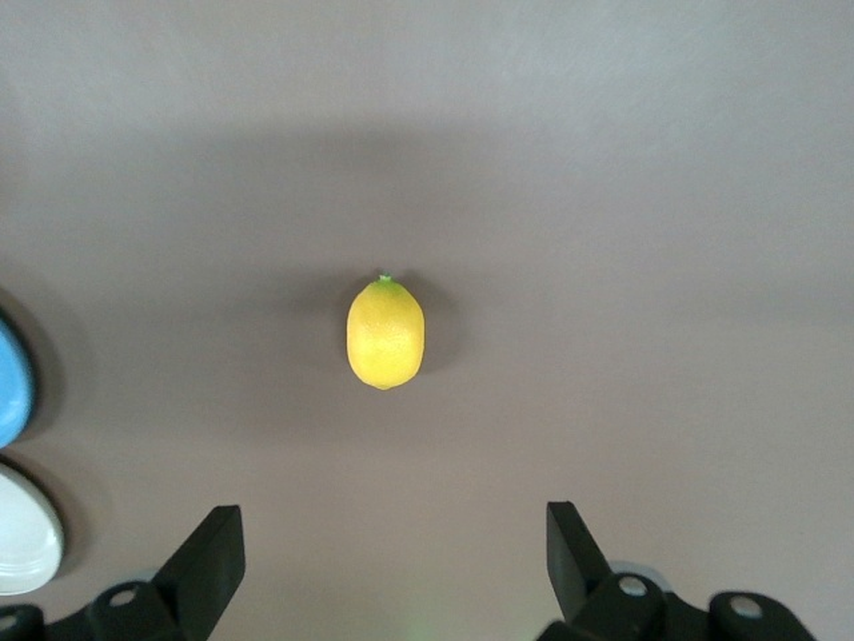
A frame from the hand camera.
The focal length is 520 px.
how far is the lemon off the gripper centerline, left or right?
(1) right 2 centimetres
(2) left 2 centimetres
2
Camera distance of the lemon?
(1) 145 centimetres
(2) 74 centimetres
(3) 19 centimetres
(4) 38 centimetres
4
